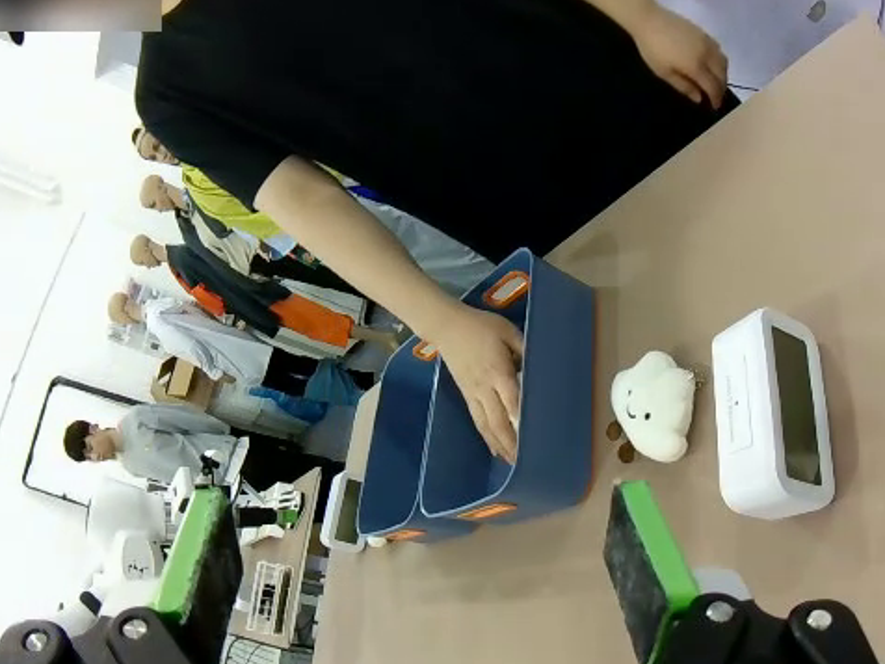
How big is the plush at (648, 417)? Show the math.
Real size ≈ 9.2 cm
Opposite edges: (643, 454), (659, 351)
Size in the image = √((659 − 643)² + (454 − 351)²) = 104 px
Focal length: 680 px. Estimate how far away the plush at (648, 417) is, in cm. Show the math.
Distance = focal length × real size ÷ size in the image = 680 × 9.2 ÷ 104 = 60.2 cm
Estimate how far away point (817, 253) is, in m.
0.486
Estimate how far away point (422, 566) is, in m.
0.892
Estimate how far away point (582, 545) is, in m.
0.619
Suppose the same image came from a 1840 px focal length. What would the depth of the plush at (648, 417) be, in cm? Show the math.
Distance = focal length × real size ÷ size in the image = 1840 × 9.2 ÷ 104 = 162.8 cm
